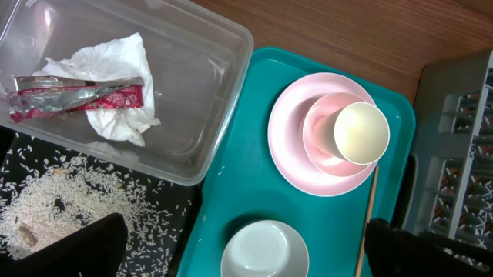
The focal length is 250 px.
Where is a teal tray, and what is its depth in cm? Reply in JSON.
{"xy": [249, 193], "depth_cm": 37.5}
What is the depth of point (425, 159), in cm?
38.0
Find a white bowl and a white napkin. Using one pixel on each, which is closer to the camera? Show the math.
White bowl: pixel (266, 251), depth ≈ 37.4 cm
White napkin: pixel (113, 61), depth ≈ 31.8 cm
Comparison: 31.8 < 37.4
Closer to the camera: white napkin
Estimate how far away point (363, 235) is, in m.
0.405
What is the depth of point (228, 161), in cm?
37.1
